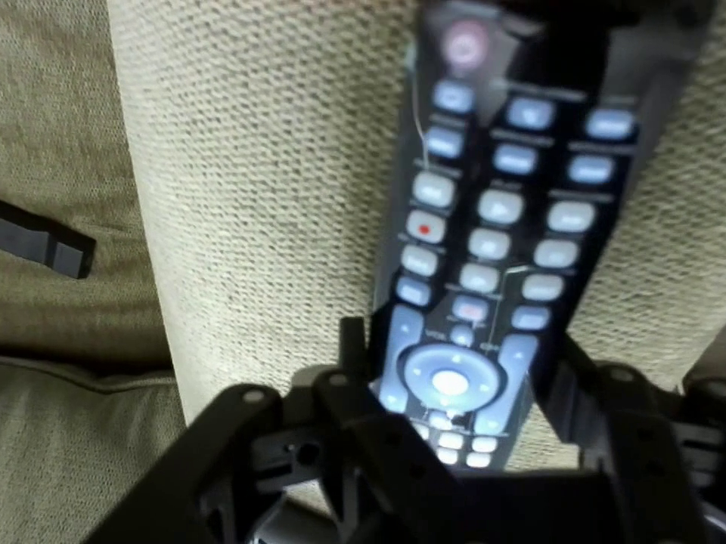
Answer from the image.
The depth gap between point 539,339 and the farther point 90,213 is 353 mm.
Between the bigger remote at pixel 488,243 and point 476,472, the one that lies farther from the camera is point 476,472.
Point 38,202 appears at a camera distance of 483 mm.
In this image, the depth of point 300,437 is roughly 115 mm.
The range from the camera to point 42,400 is 527 mm.
